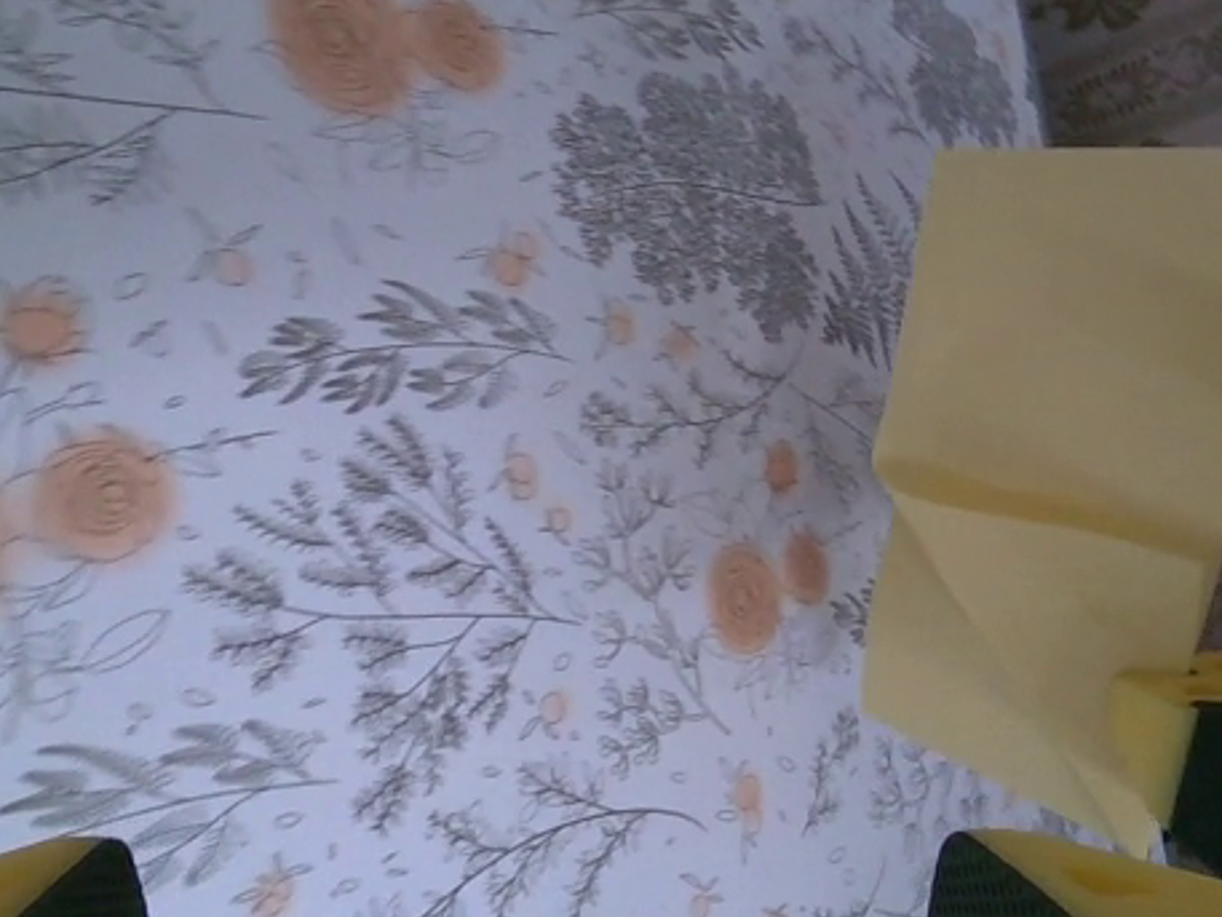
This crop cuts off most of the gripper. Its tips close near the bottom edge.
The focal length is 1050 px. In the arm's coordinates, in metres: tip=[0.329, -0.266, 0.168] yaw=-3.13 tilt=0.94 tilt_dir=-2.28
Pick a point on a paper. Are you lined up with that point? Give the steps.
Paper: pixel (1105, 298)
Where the gripper would land if lowered straight down: (23, 798)
Offset right in the image ≈ 0.222 m
Offset up in the image ≈ 0.120 m
Image right, in the arm's axes = (cos(yaw), sin(yaw)) = (cos(-3.13), sin(-3.13)) = (-1.000, -0.012)
Image up, in the arm's axes = (-sin(yaw), cos(yaw)) = (0.012, -1.000)
Move = offset right · image right + offset up · image up = 0.222 · (-1.000, -0.012) + 0.120 · (0.012, -1.000) = (-0.221, -0.123) m
New position = tip + move = (0.329, -0.266) + (-0.221, -0.123) = (0.108, -0.389) m
Distance to move = √((-0.221)² + (-0.123)²) = 0.253 m
Lined up (within 0.02 m)? 0.253 ≥ 0.02, so no
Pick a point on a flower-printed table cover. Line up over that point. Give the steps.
Flower-printed table cover: pixel (274, 327)
Where the gripper would land if lowered straight down: (23, 798)
Offset right in the image ≈ 0.049 m
Offset up in the image ≈ 0.109 m
Image right, in the arm's axes = (cos(yaw), sin(yaw)) = (cos(-3.13), sin(-3.13)) = (-1.000, -0.012)
Image up, in the arm's axes = (-sin(yaw), cos(yaw)) = (0.012, -1.000)
Move = offset right · image right + offset up · image up = 0.049 · (-1.000, -0.012) + 0.109 · (0.012, -1.000) = (-0.048, -0.110) m
New position = tip + move = (0.329, -0.266) + (-0.048, -0.110) = (0.281, -0.376) m
Distance to move = √((-0.048)² + (-0.110)²) = 0.120 m
Already lined up (within 0.02 m)? 0.120 ≥ 0.02, so no
